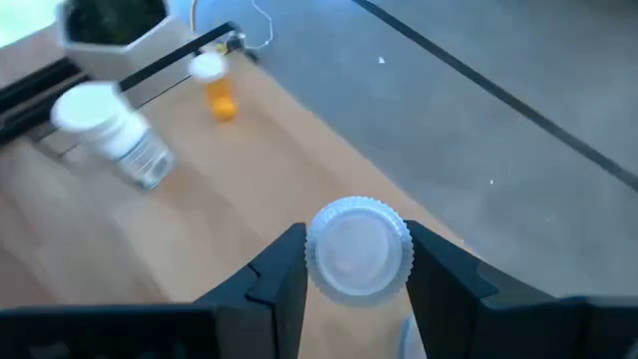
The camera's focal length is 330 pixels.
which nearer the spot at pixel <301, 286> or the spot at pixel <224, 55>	the spot at pixel <301, 286>
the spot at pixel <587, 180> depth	144.3 centimetres
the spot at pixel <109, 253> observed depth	39.6 centimetres
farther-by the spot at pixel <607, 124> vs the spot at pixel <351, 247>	149.5 centimetres
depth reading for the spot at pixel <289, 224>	26.3 centimetres
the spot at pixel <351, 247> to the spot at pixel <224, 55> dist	30.2 centimetres
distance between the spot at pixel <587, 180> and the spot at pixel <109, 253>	182.2 centimetres
